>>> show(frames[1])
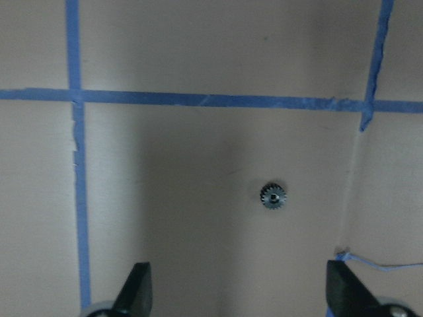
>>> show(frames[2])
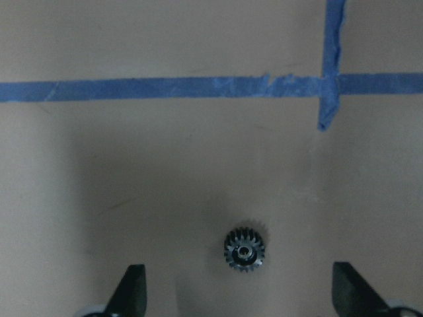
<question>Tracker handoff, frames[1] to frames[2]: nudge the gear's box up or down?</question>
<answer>down</answer>
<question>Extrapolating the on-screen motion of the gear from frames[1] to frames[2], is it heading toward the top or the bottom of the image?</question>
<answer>the bottom</answer>
